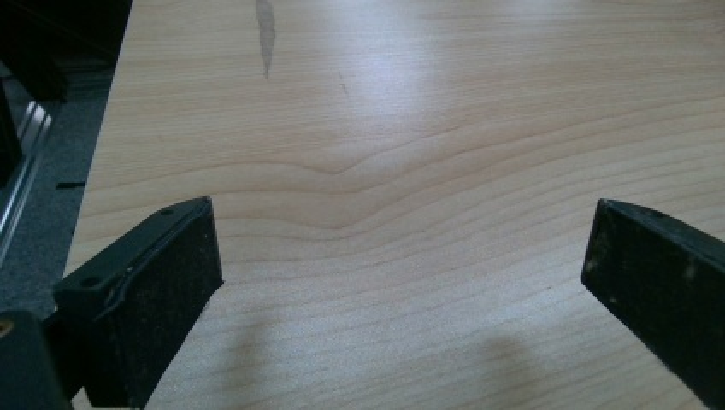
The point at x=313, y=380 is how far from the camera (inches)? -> approximately 4.2 in
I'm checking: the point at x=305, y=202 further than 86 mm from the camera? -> yep
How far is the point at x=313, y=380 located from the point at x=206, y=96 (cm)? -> approximately 13.9 cm
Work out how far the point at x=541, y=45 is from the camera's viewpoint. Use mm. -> approximately 215 mm
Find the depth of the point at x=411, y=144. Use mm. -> approximately 164 mm
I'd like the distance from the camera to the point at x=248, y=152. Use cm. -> approximately 15.7 cm
